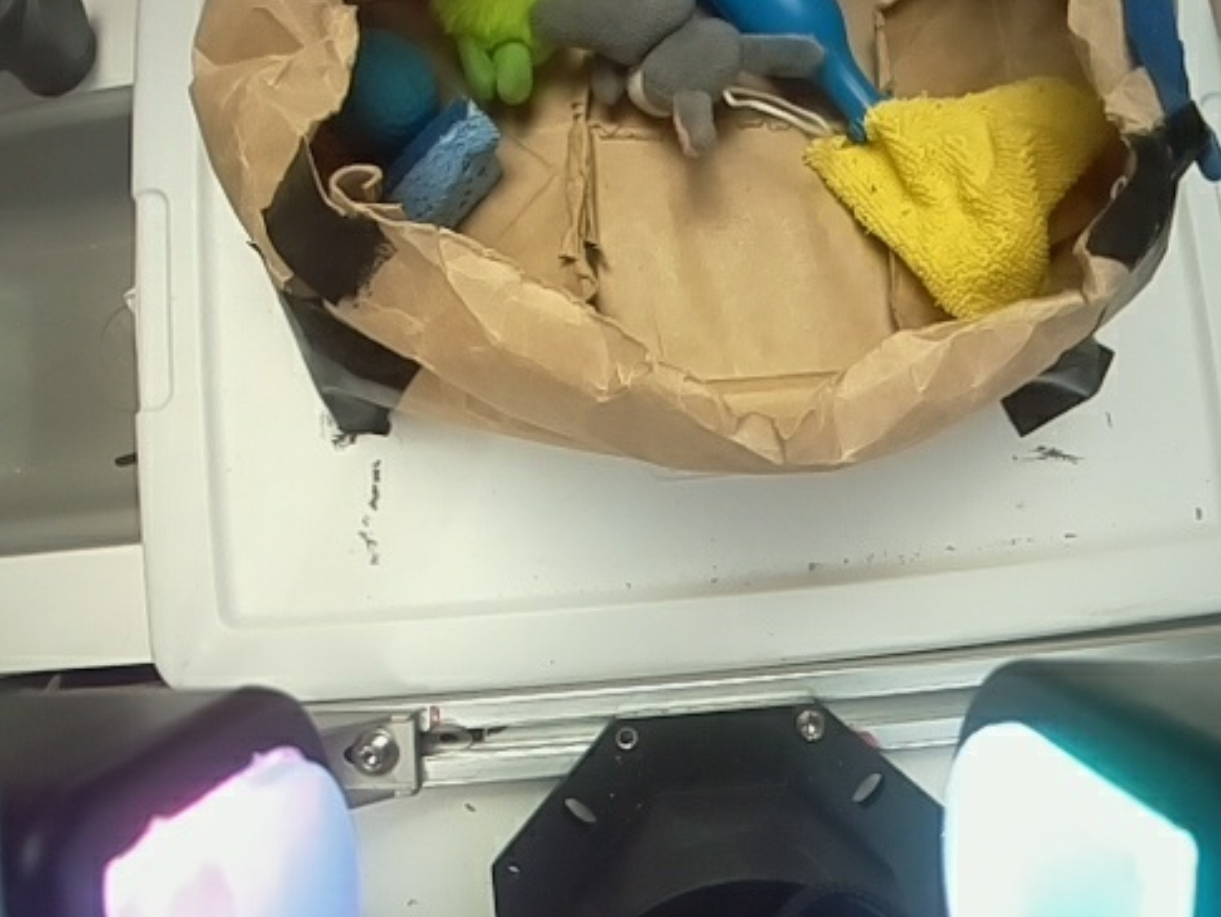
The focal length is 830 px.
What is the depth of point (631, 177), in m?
0.288
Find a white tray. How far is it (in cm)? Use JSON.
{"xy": [732, 564], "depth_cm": 27.9}
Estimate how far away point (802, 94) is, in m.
0.285
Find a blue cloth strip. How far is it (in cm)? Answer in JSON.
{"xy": [1151, 11], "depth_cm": 18.6}
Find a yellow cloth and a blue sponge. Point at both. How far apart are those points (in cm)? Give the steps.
Yellow cloth: at (973, 177), depth ≈ 25.1 cm
Blue sponge: at (443, 157), depth ≈ 26.5 cm
Difference across the image ≈ 16.6 cm
Depth difference = 26.5 - 25.1 = 1.4 cm
Total distance = sqrt(difference across the image^2 + depth difference^2) = sqrt(16.6^2 + 1.4^2) = 16.7 cm
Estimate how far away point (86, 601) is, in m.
0.293
